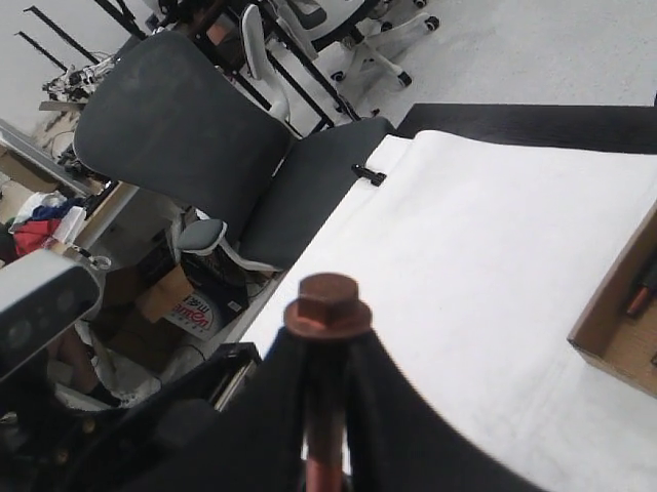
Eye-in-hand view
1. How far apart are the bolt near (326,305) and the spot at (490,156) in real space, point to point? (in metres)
0.55
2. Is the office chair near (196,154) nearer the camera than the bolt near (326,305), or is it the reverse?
bolt
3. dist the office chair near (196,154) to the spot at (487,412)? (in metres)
1.22
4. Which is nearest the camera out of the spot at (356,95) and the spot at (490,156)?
spot at (490,156)
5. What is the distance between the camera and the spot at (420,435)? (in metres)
0.07
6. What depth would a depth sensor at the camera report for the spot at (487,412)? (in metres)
0.43
